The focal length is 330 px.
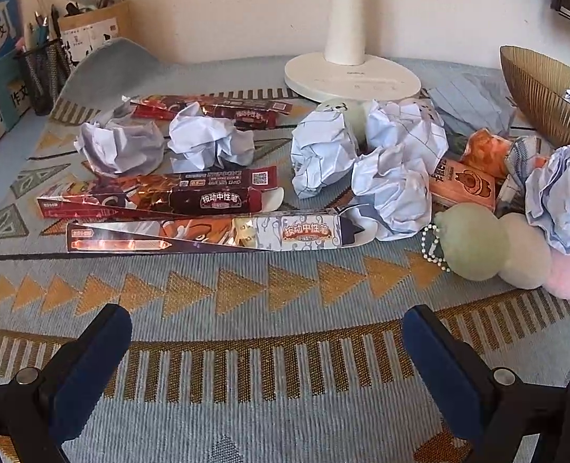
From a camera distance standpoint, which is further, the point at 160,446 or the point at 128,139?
the point at 128,139

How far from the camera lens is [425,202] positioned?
16.5 cm

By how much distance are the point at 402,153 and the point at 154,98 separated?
0.780 ft

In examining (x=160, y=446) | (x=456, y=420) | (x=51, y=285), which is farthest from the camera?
(x=51, y=285)

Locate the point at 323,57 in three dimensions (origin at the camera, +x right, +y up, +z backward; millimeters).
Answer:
(50, 213, -359)

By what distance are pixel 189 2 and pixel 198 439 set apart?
1.473ft

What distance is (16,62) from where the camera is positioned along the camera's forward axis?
29.6cm

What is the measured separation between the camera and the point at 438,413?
11.7 centimetres

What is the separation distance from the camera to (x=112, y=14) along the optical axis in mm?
268

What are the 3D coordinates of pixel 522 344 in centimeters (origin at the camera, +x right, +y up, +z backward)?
(13.0, -6.3, -13.4)

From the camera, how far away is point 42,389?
2.11 inches

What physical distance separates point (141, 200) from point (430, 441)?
0.21m

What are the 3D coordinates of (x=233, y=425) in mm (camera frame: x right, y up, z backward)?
(-20, -81, -117)

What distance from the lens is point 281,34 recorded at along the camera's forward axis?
1.249ft

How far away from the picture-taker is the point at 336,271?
0.562ft

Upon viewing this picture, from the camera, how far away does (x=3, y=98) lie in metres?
0.29

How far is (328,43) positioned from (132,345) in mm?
365

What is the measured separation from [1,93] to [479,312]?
55.0 centimetres

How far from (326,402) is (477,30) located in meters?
0.55

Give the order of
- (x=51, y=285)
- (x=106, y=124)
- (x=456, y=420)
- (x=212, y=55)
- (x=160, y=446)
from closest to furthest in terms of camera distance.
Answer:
(x=456, y=420) → (x=160, y=446) → (x=51, y=285) → (x=106, y=124) → (x=212, y=55)

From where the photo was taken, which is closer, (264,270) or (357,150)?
(264,270)

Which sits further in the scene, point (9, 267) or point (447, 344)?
point (9, 267)

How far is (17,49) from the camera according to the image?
11.17 inches
